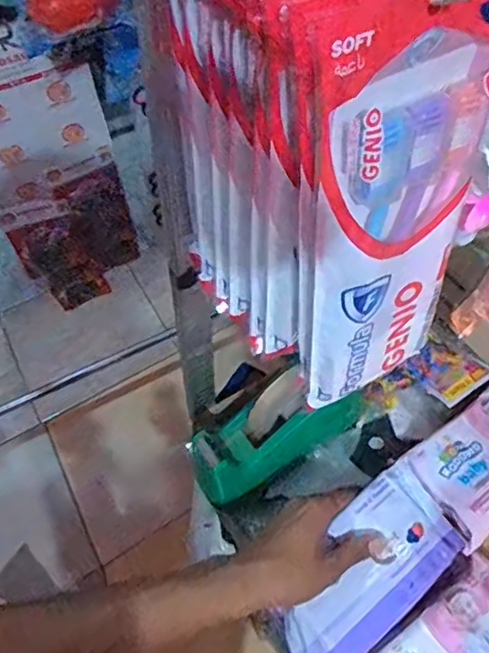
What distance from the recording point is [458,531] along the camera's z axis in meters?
0.55

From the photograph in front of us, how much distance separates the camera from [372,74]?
18.9 cm

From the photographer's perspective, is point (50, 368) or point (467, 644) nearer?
point (467, 644)

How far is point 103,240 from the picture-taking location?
1087 mm

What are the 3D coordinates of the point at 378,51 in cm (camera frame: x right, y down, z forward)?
(4.7, -9.6, 18.5)

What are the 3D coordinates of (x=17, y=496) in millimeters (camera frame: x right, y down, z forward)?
(-565, 409, 1542)

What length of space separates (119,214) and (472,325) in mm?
700

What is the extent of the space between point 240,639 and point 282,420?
88.6 cm

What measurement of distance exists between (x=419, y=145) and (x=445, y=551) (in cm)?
43.0

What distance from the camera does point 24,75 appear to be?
2.571 ft

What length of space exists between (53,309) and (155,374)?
1.225 feet

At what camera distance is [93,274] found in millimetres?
1151

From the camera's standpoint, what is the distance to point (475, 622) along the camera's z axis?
0.51m

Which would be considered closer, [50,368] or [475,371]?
[475,371]

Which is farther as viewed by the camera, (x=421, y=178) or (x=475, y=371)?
(x=475, y=371)

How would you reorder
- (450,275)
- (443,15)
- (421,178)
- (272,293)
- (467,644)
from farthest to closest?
(450,275) > (467,644) > (272,293) > (421,178) > (443,15)

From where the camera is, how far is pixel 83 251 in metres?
1.08

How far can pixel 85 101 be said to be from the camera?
0.86m

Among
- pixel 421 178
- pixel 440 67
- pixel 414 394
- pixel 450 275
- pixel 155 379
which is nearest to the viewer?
pixel 440 67

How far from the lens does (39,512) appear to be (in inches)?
61.12

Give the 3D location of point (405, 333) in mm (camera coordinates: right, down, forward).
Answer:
(96, 3, 339)

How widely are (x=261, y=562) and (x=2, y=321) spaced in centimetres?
143.9

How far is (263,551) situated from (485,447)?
9.76 inches
